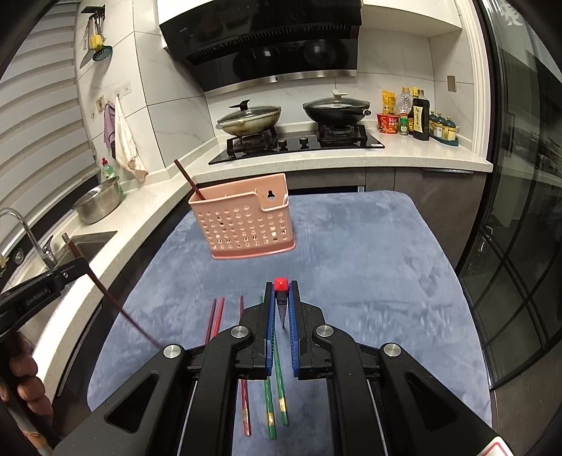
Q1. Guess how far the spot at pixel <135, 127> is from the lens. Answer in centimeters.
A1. 71.1 cm

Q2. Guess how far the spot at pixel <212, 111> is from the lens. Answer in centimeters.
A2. 118.9 cm

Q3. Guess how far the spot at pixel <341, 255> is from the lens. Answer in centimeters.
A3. 42.1 cm

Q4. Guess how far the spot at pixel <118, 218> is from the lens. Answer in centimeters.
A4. 64.3 cm

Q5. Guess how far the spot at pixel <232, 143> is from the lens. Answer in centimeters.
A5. 98.5 cm

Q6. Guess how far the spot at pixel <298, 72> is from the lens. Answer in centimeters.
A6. 94.0 cm

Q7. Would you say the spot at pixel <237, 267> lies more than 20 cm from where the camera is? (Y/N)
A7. Y

